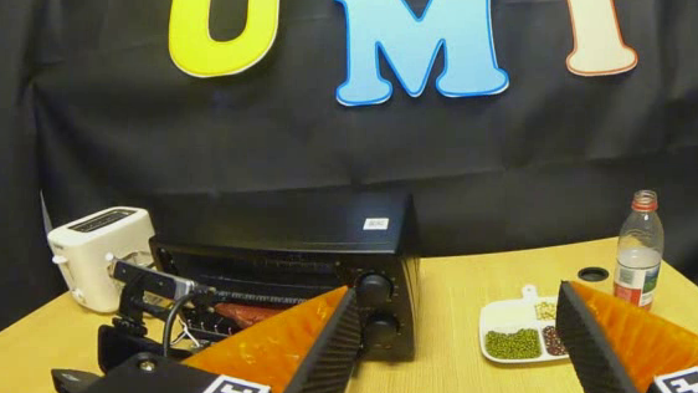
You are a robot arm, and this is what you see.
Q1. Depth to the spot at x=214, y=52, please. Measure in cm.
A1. 78

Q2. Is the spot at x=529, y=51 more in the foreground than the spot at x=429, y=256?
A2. yes

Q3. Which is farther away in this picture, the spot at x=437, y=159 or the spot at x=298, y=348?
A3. spot at x=437, y=159

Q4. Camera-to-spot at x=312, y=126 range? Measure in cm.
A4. 78

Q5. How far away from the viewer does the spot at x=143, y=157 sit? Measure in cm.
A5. 87

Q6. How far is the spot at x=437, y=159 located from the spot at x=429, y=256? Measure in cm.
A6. 22

